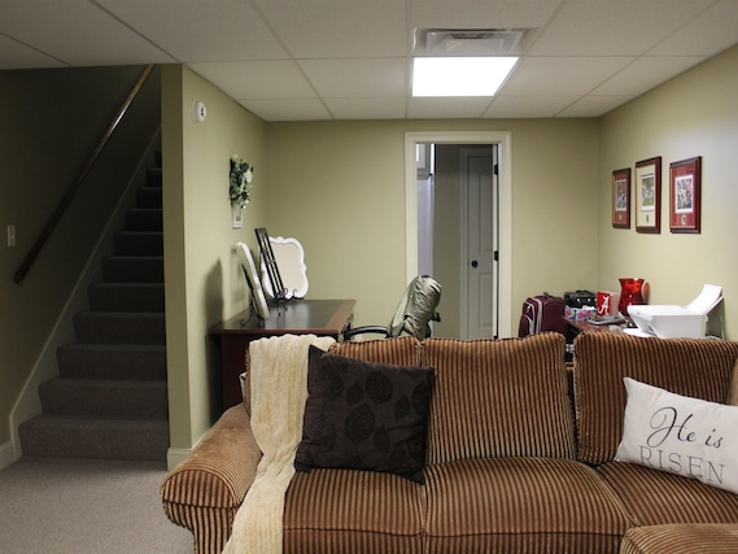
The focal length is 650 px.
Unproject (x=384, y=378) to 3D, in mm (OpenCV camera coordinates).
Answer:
(58, 377, 2441)

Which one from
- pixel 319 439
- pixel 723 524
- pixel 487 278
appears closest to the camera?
pixel 723 524

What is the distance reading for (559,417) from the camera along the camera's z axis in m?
2.55

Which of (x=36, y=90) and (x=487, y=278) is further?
(x=487, y=278)

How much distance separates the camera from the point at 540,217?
5481mm

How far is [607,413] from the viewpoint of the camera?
2507mm

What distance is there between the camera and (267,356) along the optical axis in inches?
104

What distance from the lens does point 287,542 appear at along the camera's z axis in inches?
81.5

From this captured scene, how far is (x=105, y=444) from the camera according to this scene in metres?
3.82

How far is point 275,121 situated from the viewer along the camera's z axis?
546cm

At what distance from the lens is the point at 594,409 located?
2.52 metres

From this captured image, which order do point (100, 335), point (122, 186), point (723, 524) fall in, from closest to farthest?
1. point (723, 524)
2. point (100, 335)
3. point (122, 186)

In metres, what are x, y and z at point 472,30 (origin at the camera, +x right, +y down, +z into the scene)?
(0.47, -1.13, 2.99)

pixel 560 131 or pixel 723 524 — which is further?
pixel 560 131

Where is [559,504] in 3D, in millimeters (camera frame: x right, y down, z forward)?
(624, 743, 2139)

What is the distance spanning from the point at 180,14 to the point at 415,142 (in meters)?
2.98

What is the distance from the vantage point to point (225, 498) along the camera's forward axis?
212 centimetres

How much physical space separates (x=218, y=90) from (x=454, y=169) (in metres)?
3.05

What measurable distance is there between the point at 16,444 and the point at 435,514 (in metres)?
2.84

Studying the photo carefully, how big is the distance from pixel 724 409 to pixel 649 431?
0.26 m

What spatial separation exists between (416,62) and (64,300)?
9.17ft

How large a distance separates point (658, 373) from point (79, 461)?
3159mm
